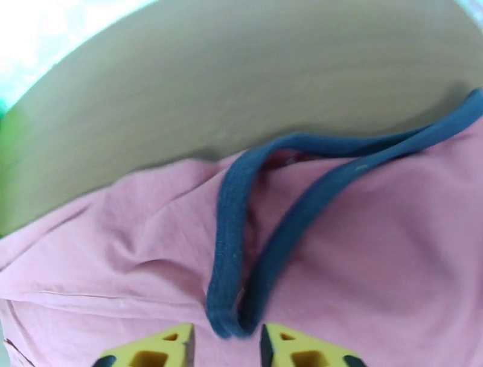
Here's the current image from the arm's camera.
Question: Is the cloth at 380,279 less than 20 cm from the gripper's fingertips? Reply YES or NO.
Answer: YES

